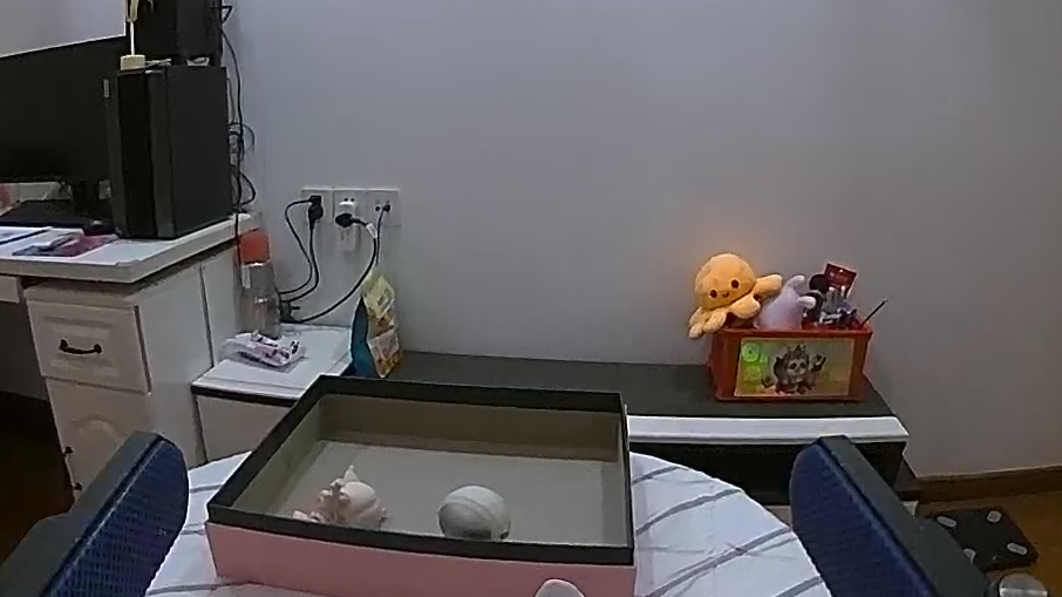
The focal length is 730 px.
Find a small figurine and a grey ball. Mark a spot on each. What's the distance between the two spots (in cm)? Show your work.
Small figurine: at (349, 497), depth ~ 47.3 cm
Grey ball: at (474, 511), depth ~ 42.1 cm
Difference across the image ~ 8.7 cm
Depth difference = 47.3 - 42.1 = 5.2 cm
Total distance = sqrt(difference across the image**2 + depth difference**2) = sqrt(8.7**2 + 5.2**2) = 10.1 cm
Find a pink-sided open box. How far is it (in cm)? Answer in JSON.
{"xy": [416, 569], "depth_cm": 40.8}
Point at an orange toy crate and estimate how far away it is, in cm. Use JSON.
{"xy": [794, 359], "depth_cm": 135.6}
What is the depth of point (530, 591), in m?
0.401
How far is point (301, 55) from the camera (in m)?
1.628
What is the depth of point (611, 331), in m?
1.631
